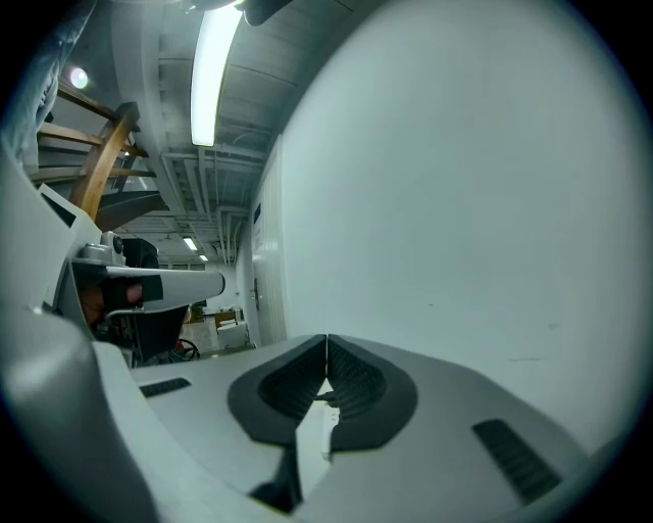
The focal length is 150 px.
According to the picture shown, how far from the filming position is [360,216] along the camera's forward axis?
353 mm

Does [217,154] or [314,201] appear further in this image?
[217,154]

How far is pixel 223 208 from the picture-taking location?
1.753 meters

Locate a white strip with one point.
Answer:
(324,430)

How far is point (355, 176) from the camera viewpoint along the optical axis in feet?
1.174

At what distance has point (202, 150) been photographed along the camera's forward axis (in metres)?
0.896

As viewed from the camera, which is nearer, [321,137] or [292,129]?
[321,137]

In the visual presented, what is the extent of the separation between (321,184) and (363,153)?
0.185m

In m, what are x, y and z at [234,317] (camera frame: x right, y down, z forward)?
(-2.306, 1.384, 3.346)

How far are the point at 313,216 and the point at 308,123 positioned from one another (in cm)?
46.4

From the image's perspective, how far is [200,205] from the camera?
1.655 metres

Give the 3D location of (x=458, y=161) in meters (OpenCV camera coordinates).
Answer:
(0.205, -0.155, 0.173)

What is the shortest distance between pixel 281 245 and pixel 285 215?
0.528ft

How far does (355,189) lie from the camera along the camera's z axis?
1.184 ft

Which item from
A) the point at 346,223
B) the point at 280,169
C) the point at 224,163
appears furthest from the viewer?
the point at 224,163

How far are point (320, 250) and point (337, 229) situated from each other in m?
0.102

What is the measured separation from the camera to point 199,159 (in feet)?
3.145

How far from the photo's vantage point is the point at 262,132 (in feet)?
3.561
